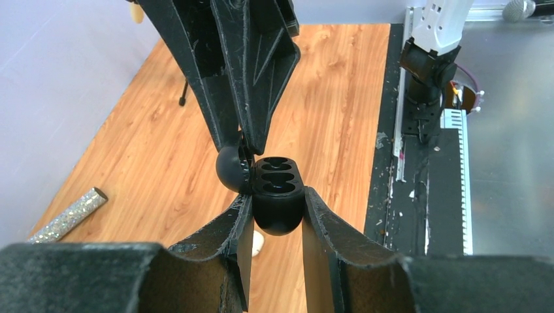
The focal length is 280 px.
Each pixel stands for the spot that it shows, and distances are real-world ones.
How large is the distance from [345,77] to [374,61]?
83 mm

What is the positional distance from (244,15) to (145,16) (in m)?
0.892

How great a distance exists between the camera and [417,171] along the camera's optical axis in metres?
0.520

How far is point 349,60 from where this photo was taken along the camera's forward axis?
27.48 inches

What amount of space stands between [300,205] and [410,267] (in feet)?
0.294

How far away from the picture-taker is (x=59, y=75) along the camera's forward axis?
641 millimetres

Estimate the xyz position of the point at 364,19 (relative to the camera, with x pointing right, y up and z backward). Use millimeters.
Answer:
(236, 398, -800)

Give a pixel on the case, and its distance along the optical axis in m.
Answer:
[277, 195], 0.118 m

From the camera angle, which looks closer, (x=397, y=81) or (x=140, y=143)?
(x=397, y=81)

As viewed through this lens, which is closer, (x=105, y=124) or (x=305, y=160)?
(x=305, y=160)

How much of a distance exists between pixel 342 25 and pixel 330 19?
7.0cm

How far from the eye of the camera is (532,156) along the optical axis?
0.491 m

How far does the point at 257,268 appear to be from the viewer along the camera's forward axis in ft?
1.606

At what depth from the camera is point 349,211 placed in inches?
20.07

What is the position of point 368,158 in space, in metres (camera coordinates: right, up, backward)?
(0.171, 0.001, -0.556)

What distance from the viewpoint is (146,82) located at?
0.811 m

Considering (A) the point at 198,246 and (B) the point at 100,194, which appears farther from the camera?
(B) the point at 100,194

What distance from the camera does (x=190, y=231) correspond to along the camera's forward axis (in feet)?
1.808
